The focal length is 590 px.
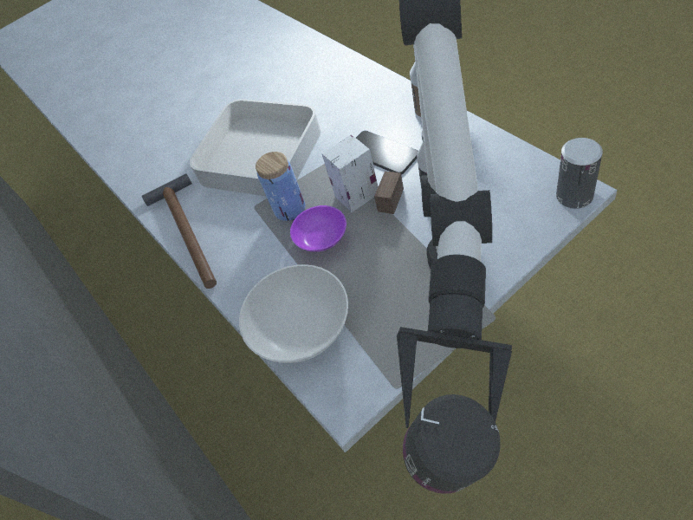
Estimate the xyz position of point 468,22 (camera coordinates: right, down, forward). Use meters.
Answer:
(0.520, -1.015, 2.535)

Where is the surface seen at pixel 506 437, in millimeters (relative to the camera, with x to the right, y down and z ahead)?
(401, 445, 1491)

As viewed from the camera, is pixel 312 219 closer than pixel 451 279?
No

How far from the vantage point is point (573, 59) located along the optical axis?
2266 millimetres

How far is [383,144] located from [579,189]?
42.8 cm

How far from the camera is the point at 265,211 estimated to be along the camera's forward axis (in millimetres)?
1250

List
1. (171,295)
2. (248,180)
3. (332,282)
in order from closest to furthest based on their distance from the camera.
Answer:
(332,282) → (248,180) → (171,295)

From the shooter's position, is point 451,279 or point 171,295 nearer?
point 451,279

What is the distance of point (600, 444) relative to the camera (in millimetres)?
1437

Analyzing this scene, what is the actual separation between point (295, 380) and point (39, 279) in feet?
2.232

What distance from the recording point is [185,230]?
122.7 centimetres

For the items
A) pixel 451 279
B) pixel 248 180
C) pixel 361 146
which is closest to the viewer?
pixel 451 279

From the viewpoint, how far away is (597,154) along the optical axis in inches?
39.62

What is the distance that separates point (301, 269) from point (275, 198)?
171 millimetres

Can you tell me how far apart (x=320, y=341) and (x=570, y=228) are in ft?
1.621

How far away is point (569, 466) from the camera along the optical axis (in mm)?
1421

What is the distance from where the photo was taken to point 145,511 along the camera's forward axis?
73.2 cm

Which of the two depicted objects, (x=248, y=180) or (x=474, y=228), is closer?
(x=474, y=228)

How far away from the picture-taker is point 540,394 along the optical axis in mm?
1536

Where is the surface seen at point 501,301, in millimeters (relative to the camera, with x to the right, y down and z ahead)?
(268, 71, 1029)

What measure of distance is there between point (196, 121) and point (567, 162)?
0.901m

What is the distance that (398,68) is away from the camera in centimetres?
244.1

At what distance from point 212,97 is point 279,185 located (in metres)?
0.526
